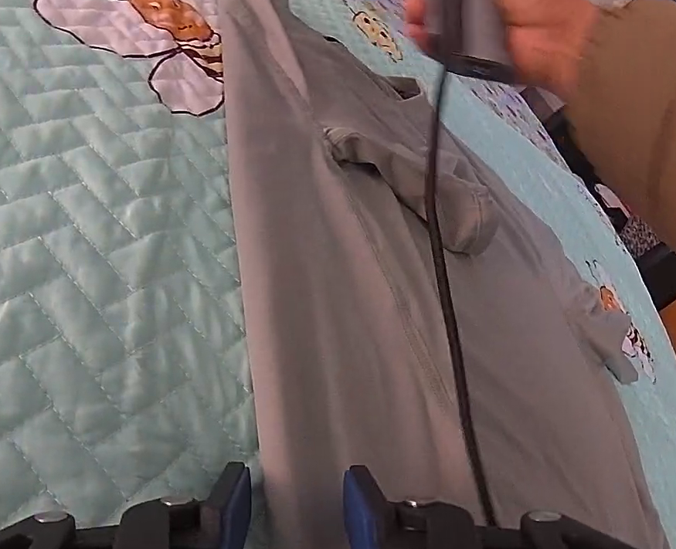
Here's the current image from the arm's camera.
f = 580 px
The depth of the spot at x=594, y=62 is 26.4 centimeters.
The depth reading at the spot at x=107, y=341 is 15.0 centimeters.
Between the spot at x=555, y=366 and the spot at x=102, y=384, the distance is 30.7 centimeters.
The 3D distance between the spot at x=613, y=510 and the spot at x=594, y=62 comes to 25.8 centimeters.
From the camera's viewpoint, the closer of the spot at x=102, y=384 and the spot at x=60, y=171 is the spot at x=102, y=384.
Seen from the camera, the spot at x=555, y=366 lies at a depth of 36.4 centimeters.
